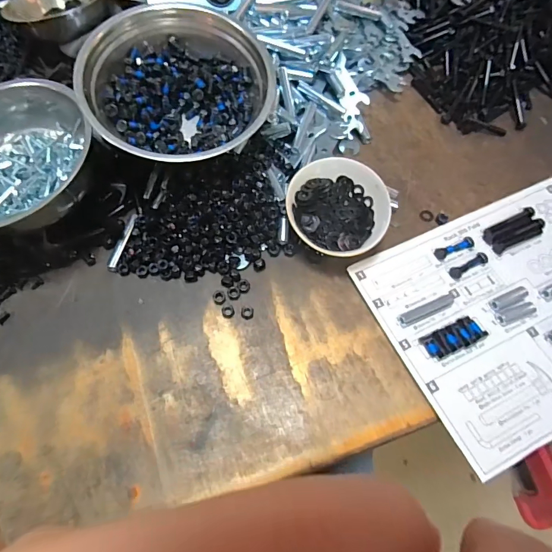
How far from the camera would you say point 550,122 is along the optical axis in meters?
0.681

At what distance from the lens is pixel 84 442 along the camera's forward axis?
443 mm

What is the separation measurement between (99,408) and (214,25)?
1.598 ft

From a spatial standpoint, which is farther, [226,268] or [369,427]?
[226,268]

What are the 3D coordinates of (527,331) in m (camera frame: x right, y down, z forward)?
(0.321, 0.069, 0.524)

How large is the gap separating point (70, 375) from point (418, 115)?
671mm

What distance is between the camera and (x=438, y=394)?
0.478m

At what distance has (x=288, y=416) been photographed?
0.465 metres

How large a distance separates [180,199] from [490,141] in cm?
52.4

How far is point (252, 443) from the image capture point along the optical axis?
17.74 inches

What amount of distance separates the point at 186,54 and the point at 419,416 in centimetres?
58.3

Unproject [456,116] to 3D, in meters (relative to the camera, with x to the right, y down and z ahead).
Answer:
(0.299, -0.269, 0.655)

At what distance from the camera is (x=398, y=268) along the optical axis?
0.545m

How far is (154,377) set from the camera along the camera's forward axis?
0.476 metres

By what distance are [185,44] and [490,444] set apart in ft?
2.150

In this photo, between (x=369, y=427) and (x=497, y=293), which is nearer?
(x=369, y=427)

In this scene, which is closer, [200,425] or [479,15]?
[200,425]

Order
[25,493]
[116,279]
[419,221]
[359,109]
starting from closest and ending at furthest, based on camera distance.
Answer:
[25,493]
[116,279]
[419,221]
[359,109]

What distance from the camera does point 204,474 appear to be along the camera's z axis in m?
0.435

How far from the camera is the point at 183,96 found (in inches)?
21.36

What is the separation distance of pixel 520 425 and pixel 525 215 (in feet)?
0.983

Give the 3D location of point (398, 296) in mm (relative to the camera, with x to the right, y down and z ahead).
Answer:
(161, 25, 529)

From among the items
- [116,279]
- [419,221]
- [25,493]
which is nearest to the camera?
[25,493]
